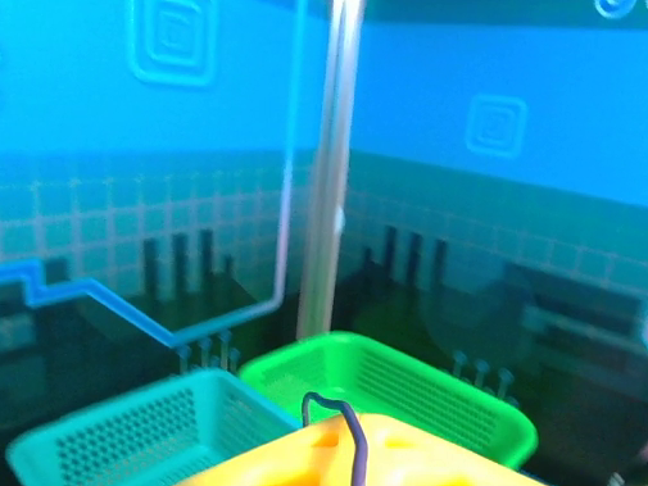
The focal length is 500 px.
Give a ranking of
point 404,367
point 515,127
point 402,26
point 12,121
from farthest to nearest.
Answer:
point 404,367
point 402,26
point 515,127
point 12,121

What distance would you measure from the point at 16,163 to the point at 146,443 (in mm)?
363

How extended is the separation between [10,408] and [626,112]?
75.4cm

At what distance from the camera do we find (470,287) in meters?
0.719

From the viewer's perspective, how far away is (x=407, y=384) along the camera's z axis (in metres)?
0.780

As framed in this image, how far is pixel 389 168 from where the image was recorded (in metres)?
0.771

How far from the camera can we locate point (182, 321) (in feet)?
2.260

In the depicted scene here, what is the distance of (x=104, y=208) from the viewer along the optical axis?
565mm

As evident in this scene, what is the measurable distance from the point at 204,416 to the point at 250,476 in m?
0.662

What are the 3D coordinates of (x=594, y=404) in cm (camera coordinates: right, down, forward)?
(35.9, 21.5, 63.2)

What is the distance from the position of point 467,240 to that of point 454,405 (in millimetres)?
247

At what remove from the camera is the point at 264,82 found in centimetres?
69.6

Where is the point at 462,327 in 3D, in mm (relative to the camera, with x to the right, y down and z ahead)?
(209, 128, 737)

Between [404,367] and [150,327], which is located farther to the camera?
[404,367]

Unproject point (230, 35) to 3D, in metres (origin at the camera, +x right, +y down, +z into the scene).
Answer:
(-0.116, -0.258, 0.634)

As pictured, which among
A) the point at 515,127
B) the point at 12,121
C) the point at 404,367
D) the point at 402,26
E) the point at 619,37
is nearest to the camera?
the point at 12,121

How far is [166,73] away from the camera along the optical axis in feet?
1.910

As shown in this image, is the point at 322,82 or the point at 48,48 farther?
the point at 322,82

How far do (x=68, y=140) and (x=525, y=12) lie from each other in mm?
546

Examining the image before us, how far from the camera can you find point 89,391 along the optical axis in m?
0.602

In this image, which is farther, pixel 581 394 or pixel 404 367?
pixel 404 367

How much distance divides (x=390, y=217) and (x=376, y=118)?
0.503 feet

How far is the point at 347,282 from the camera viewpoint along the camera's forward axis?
33.94 inches
